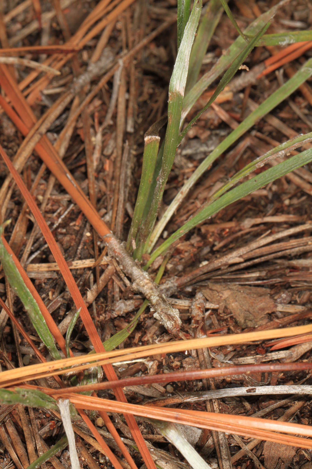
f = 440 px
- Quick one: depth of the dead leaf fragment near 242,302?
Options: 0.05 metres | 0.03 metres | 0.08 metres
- 0.08 metres
